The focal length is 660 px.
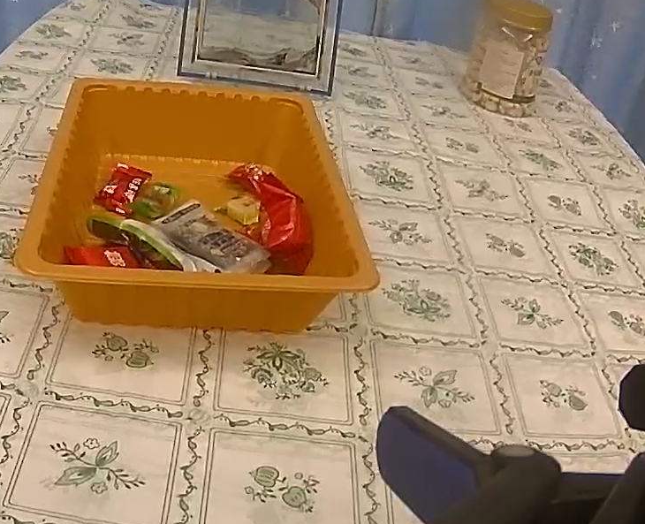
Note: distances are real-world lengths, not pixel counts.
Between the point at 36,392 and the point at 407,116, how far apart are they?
1.771 ft

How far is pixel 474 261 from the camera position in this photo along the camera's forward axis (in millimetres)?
554

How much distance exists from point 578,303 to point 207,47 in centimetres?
46.8

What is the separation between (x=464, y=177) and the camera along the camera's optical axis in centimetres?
66.2

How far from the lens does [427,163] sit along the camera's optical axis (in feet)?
2.20

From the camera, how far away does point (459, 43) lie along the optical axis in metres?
1.07

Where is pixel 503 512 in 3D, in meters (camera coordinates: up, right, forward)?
(-0.034, 0.026, 0.084)

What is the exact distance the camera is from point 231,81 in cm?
70.9

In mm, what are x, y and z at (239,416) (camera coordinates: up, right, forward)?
(-90, -47, 377)

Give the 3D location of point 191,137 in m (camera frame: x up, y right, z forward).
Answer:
(0.112, -0.116, 0.577)

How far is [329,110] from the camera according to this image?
71.3 cm

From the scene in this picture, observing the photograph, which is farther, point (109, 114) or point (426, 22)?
point (426, 22)

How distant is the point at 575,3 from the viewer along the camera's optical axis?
1.00m

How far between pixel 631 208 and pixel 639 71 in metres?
0.61

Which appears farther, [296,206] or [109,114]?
[109,114]

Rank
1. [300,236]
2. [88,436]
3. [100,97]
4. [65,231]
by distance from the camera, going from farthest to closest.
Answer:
1. [100,97]
2. [300,236]
3. [65,231]
4. [88,436]

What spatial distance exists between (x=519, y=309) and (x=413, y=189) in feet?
0.56

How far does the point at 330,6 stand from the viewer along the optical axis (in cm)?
70.5

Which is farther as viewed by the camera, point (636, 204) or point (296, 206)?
point (636, 204)

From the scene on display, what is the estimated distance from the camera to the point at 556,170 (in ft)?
2.38

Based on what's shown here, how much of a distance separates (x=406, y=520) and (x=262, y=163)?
0.36m

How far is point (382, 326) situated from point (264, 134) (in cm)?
22.4

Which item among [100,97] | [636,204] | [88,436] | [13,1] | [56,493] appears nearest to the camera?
[56,493]
